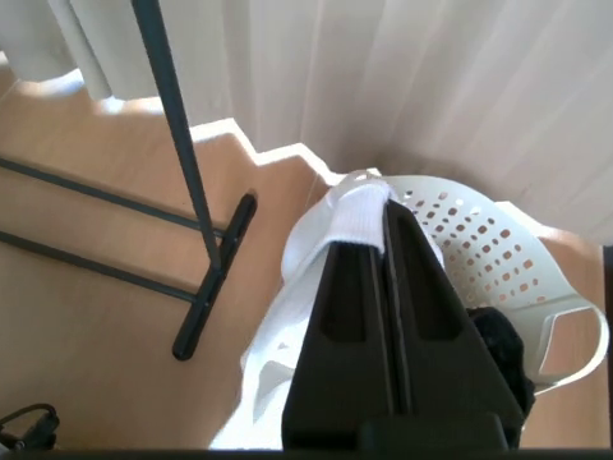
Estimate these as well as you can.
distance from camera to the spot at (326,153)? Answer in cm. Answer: Approx. 110.1 centimeters
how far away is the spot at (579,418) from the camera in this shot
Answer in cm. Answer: Approx. 89.2 centimeters
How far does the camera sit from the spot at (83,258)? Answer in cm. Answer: Approx. 95.4 centimeters
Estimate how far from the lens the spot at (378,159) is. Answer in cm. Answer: Approx. 106.7 centimeters
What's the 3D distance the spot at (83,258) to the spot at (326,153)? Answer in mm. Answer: Approx. 621 millimeters
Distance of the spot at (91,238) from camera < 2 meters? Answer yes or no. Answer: Yes
